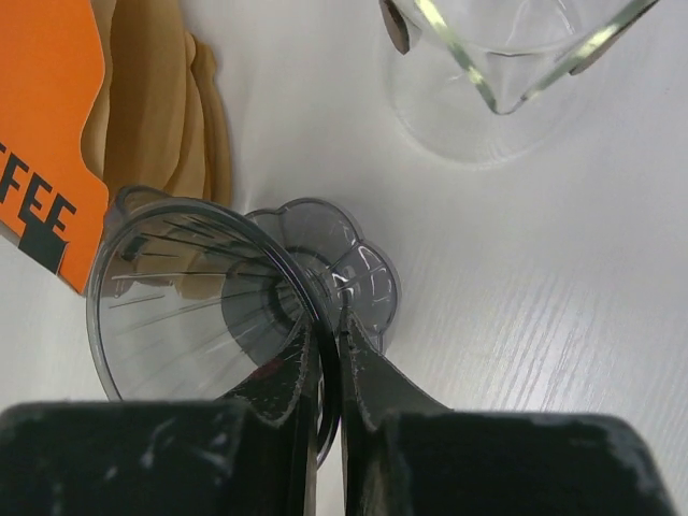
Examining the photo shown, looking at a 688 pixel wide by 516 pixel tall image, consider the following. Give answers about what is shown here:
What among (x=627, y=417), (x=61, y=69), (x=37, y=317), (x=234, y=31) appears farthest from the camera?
(x=37, y=317)

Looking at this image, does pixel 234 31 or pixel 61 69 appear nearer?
pixel 61 69

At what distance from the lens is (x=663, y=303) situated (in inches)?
7.09

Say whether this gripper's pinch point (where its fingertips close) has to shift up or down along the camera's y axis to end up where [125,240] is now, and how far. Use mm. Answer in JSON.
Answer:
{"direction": "up", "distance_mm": 28}

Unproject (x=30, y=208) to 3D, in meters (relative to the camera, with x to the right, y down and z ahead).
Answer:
(-0.136, -0.023, 0.180)

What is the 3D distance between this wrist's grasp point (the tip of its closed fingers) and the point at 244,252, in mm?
53

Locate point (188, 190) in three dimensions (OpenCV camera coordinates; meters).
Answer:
(-0.075, -0.034, 0.203)

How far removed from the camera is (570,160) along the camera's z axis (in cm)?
18.3

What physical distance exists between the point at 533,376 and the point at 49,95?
0.241 m

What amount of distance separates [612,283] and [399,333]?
0.319 feet

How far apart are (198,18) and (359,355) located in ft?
0.660

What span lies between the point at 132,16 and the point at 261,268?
0.122m

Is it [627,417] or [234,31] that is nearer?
[627,417]

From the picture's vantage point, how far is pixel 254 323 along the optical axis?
7.62 inches

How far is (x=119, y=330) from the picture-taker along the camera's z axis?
0.543ft

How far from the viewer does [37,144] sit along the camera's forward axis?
174 mm

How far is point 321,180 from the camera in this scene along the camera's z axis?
0.682 ft

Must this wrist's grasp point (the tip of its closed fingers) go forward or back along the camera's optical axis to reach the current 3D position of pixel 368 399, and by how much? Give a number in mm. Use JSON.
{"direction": "back", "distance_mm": 75}

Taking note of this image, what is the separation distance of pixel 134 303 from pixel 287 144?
10.3 cm

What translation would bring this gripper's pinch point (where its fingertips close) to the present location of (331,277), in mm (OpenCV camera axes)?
(-2, -13, 47)

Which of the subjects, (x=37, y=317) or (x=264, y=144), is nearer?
(x=264, y=144)

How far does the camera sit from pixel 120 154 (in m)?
0.178

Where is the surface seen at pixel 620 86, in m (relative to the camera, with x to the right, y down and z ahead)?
(0.117, -0.074, 0.176)

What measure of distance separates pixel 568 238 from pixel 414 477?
0.184m

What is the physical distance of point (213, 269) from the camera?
0.604 feet

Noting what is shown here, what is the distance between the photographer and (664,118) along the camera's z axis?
0.173 m

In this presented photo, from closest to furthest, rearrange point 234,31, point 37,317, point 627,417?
point 627,417, point 234,31, point 37,317
